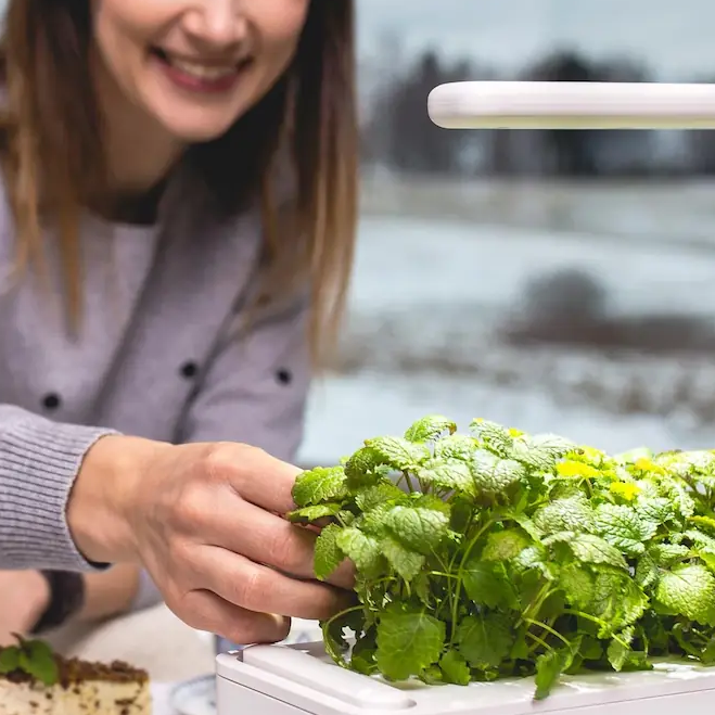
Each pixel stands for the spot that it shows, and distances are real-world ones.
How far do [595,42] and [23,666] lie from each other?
1745mm

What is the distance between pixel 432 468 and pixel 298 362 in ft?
3.39

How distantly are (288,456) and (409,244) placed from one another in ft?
3.30

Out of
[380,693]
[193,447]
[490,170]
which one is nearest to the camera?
[380,693]

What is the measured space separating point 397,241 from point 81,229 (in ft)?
3.62

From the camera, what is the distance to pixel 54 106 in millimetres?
1617

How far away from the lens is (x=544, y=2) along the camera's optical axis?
254cm

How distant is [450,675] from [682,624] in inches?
5.6

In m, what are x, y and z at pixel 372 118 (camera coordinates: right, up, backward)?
(0.03, 0.43, -2.69)

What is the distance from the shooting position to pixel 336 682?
72 centimetres

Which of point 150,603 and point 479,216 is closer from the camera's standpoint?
point 150,603

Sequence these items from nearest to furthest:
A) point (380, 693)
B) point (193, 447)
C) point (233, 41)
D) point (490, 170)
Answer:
point (380, 693)
point (193, 447)
point (233, 41)
point (490, 170)

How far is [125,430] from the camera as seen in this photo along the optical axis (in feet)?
5.77

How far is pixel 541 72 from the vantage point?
2563 mm

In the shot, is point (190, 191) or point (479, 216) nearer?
point (190, 191)

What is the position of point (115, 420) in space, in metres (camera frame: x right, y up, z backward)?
(-0.28, -0.07, -1.76)

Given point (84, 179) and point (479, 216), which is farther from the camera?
point (479, 216)

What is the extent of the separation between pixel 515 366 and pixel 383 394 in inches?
10.7

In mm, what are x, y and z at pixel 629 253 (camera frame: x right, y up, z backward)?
(460, 176, -2518)

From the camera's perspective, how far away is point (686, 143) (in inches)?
93.9

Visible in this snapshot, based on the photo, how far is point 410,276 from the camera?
8.84ft

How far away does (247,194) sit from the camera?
176 cm

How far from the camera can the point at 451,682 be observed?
2.41 ft
